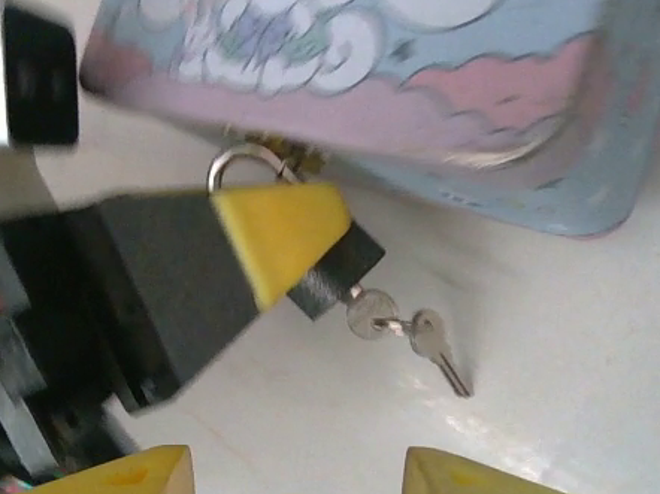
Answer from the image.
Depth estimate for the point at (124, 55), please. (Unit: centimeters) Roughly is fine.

around 19 cm

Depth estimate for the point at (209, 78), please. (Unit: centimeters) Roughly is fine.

around 17 cm

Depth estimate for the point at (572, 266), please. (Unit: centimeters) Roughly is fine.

around 20 cm

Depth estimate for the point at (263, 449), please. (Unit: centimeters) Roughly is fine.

around 28 cm

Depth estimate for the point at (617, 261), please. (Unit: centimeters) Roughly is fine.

around 19 cm

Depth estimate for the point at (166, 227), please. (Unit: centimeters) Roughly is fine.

around 16 cm

